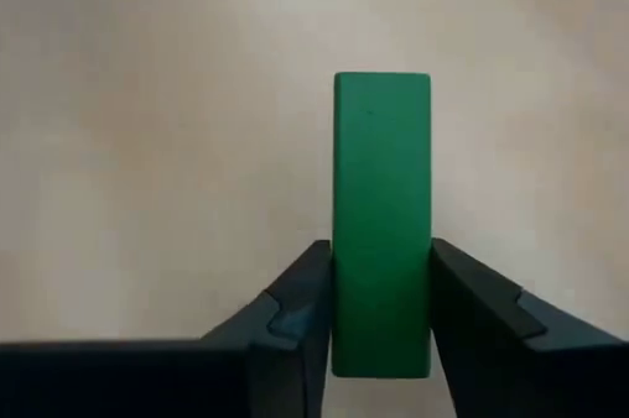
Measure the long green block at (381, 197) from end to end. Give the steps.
Actual span: about 7.1 cm
Edges: (381, 73), (381, 376)
Span in pixels = 376 - 73 = 303 px
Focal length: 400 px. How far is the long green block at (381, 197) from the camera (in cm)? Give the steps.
Depth = focal length * actual span / span in pixels = 400 * 7.1 / 303 = 9.4 cm
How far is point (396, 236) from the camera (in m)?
0.093
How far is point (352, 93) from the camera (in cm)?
9.8
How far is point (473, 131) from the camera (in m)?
0.159
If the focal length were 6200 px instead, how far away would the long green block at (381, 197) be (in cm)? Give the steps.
Depth = focal length * actual span / span in pixels = 6200 * 7.1 / 303 = 145.3 cm
